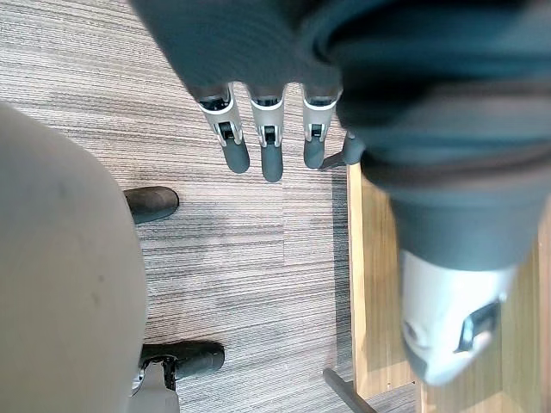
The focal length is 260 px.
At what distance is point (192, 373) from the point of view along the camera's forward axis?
1.648ft

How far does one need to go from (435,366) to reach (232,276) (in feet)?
1.673

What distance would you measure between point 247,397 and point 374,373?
11.34 inches

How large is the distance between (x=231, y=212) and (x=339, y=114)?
515 mm

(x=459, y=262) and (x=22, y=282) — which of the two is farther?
(x=22, y=282)

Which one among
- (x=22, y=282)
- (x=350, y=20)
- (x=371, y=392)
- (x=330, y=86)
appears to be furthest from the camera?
(x=371, y=392)

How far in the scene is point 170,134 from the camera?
1.679 ft

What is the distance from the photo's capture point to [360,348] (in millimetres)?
569

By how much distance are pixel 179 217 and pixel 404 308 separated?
50.3 cm

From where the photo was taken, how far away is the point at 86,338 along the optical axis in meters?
0.125

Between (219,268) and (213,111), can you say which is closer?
(213,111)

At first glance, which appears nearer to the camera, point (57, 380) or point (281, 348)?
point (57, 380)

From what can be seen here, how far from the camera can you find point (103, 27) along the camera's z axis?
1.530 feet

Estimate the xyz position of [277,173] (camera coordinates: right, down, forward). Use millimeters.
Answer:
(-4, -26, 160)

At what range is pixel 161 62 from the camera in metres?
0.505

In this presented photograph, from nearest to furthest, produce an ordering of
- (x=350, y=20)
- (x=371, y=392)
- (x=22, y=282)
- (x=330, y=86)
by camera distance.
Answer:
(x=350, y=20)
(x=330, y=86)
(x=22, y=282)
(x=371, y=392)

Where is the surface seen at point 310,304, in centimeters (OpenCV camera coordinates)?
(6.6, 22.1, 63.8)

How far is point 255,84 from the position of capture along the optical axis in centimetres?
7.5

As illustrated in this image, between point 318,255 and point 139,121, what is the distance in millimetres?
482

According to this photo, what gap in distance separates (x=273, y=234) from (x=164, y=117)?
0.330 metres

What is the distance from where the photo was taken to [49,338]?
0.352 feet

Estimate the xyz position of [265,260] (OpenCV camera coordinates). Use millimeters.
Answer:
(-42, 105, 592)

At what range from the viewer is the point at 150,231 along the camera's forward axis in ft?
1.633
